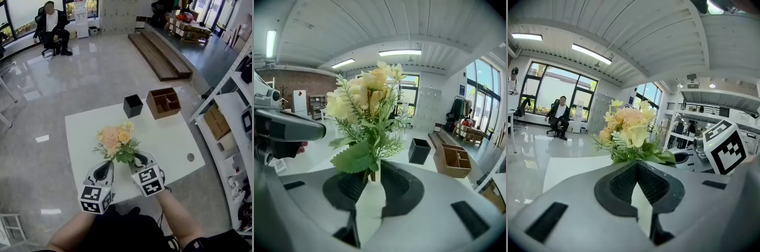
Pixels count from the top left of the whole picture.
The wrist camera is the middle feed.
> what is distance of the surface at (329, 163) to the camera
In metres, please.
0.300 metres
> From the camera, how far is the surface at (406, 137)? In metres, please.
2.442 metres
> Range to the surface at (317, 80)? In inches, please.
104.3 inches
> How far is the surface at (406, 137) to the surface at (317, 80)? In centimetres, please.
481.1 centimetres
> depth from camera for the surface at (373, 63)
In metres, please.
2.861 metres
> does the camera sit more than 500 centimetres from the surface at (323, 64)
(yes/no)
no
